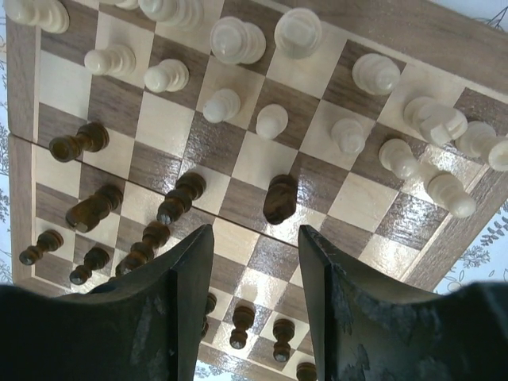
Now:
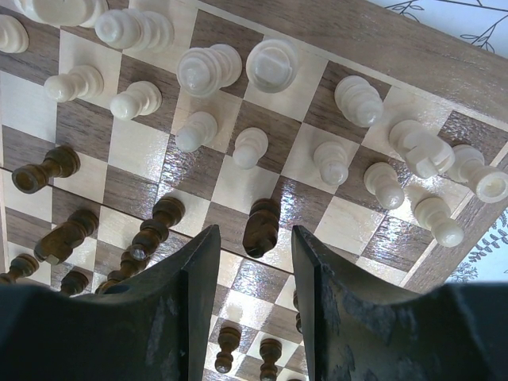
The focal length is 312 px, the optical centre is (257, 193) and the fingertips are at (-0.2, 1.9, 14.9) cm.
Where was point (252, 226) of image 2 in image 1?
[271, 196]
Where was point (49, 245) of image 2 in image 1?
[79, 213]
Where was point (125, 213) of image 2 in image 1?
[148, 188]
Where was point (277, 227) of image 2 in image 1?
[295, 198]
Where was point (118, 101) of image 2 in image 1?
[152, 72]
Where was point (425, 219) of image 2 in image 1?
[438, 194]
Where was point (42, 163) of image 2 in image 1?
[76, 136]
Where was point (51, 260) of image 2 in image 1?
[80, 227]
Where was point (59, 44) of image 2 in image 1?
[97, 24]
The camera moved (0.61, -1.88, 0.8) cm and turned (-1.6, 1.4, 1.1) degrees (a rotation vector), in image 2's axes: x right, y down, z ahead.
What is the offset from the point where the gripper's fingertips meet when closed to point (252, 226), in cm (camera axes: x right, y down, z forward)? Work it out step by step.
Same point in image 1: (271, 196)
Lens distortion: small
With the camera's turn undone = (271, 196) rotated by (1.6, -1.4, -1.1) degrees = (263, 187)
Shift in y = 187 - 226 = -39 px
Pixels from centre = 187 - 193 = -6 px
Depth = (focal length × move down - pixels from centre × move ahead) / shift = (312 × (-1.88) - (-6) × 0.8) / (-39) = (-586.56 - (-4.8)) / (-39) = -581.76 / (-39) = 14.9 cm
Right of the camera = (x - centre x) × depth / focal length = (252 - 257) × 14.9 / 312 = -0.2 cm
Down from the camera = (y - centre y) × depth / focal length = (226 - 193) × 14.9 / 312 = 1.6 cm
Offset = (right, down, depth) - fingertips = (-0.2, 1.6, 14.9) - (-0.2, 1.9, 14.9) = (0.0, -0.3, 0.0) cm
Would the fingertips close on that exact spot? yes
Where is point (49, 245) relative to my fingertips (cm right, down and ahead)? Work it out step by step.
Same point in image 1: (79, 213)
Lens distortion: small
With the camera's turn undone = (79, 213) rotated by (1.6, -1.4, -1.1) degrees = (69, 208)
Shift in y = 208 - 245 = -37 px
Pixels from centre = 208 - 193 = 15 px
Depth = (focal length × move down - pixels from centre × move ahead) / shift = (312 × (-1.88) - 15 × 0.8) / (-37) = (-586.56 - 12) / (-37) = -598.56 / (-37) = 16.2 cm
Right of the camera = (x - centre x) × depth / focal length = (49 - 257) × 16.2 / 312 = -10.8 cm
Down from the camera = (y - centre y) × depth / focal length = (245 - 193) × 16.2 / 312 = 2.7 cm
Offset = (right, down, depth) - fingertips = (-10.8, 2.7, 16.2) - (-0.2, 1.9, 14.9) = (-10.6, 0.8, 1.3) cm
Would the fingertips close on that exact spot? no
